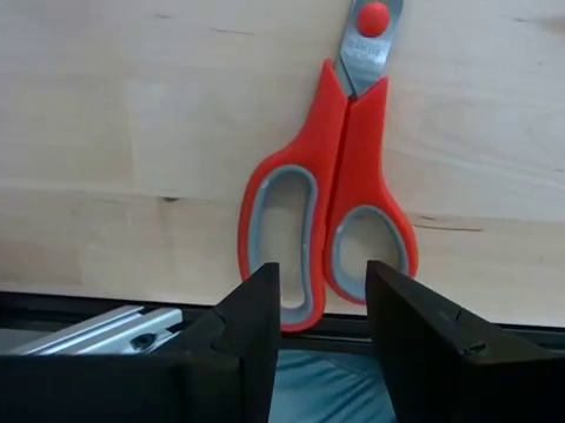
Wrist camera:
Input: I want to know how far point <22, 267> is from the camera. (Unit: millimetres) Leave out the unit.
Output: 195
Input: Give me the direct distance from point <250, 111> to point <22, 267>. (Unit: millimetres) Leave out the unit.
Output: 142
Input: What distance is there between point <148, 289> and point <492, 53>, in millimetres? Leave out the unit.
Output: 183
Input: How distant is point <316, 53> from point <298, 398>, in millimetres? Leave out the unit.
Output: 175
Input: Is point <316, 53> located more distant from the camera compared to point <148, 289>? Return a boolean.
Output: False
Input: How much farther away does point <298, 398> sit than point <250, 111>, in millimetres? Leave out the unit.
Output: 54
